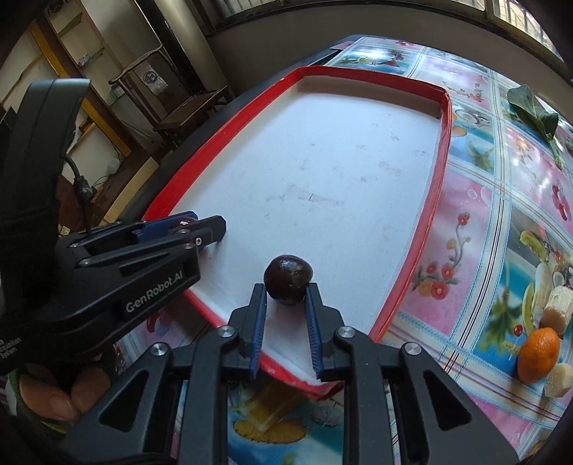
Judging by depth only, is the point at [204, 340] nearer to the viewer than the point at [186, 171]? yes
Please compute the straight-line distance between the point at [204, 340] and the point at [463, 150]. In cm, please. 24.3 cm
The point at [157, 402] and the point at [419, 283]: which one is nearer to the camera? the point at [157, 402]
